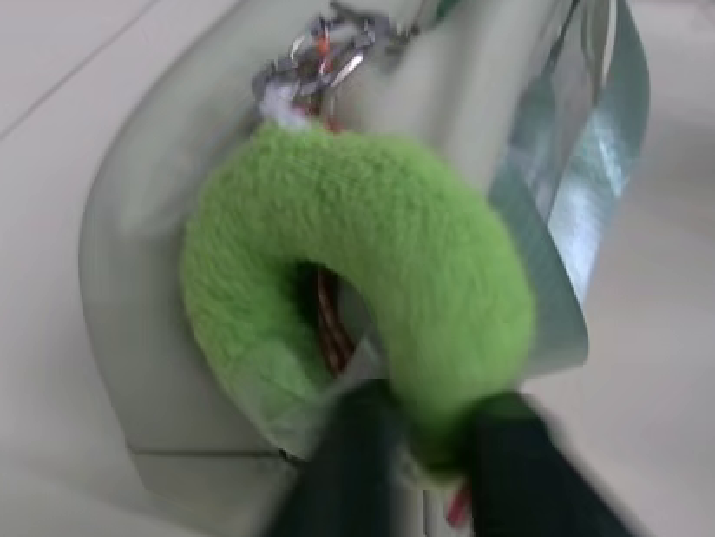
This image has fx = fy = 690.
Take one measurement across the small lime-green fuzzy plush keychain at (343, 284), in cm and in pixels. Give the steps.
Physical size ~ 5.0 cm
Endpoints: (185, 250), (532, 326)
Apparent size = sqrt((532 - 185)**2 + (326 - 250)**2) = 355 px
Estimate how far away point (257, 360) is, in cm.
10.2
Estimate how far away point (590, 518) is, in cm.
7.0
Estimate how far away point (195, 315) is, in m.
0.103
